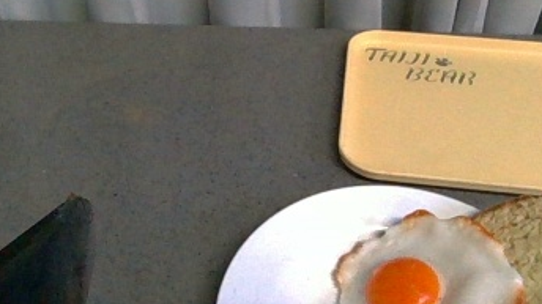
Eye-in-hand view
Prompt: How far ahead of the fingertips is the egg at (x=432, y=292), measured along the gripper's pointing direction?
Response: 15.6 cm ahead.

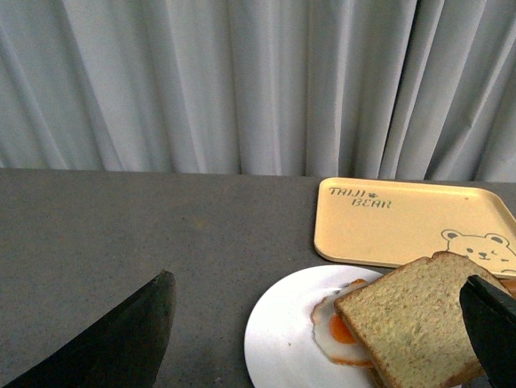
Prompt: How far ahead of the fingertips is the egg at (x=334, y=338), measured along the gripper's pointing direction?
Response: 16.2 cm ahead.

